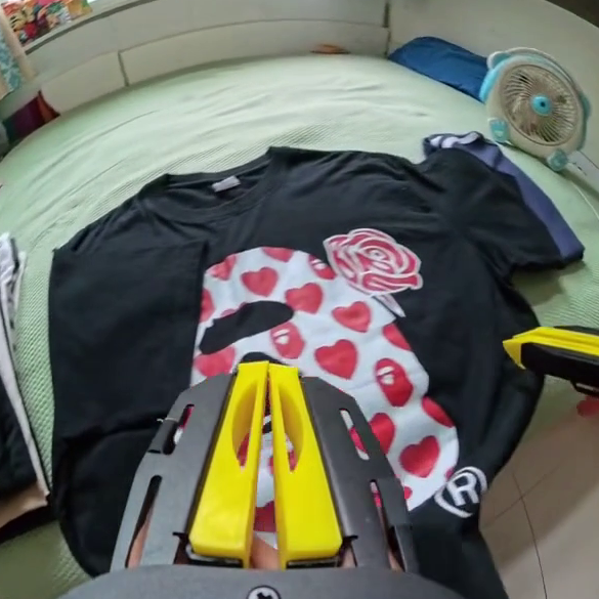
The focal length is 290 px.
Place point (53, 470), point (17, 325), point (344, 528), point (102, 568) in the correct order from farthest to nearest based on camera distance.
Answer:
1. point (17, 325)
2. point (53, 470)
3. point (102, 568)
4. point (344, 528)

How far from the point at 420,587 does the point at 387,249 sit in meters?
0.413

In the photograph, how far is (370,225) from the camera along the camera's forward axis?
17.30 inches

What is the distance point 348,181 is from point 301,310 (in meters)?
0.281

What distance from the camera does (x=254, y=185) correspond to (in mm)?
489

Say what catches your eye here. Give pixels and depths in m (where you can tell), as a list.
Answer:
- bed (287, 111)
- black t-shirt (142, 313): 0.339 m
- small blue fan (538, 105)

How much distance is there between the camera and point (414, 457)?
0.855 feet

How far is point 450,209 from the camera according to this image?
448 mm

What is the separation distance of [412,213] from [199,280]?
1.124 ft

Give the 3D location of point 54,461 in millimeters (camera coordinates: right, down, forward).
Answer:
(-285, 167, 217)

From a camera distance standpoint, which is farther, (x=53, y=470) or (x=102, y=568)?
(x=53, y=470)

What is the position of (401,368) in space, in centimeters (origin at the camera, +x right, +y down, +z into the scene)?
(11.4, 7.1, 30.2)

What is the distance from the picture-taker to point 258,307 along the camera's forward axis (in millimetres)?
353

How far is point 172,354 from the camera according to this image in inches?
12.22

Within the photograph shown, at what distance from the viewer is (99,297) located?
13.67 inches

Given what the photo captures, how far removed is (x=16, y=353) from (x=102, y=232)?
0.791 feet

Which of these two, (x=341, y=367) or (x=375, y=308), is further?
(x=375, y=308)

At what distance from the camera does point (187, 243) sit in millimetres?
406
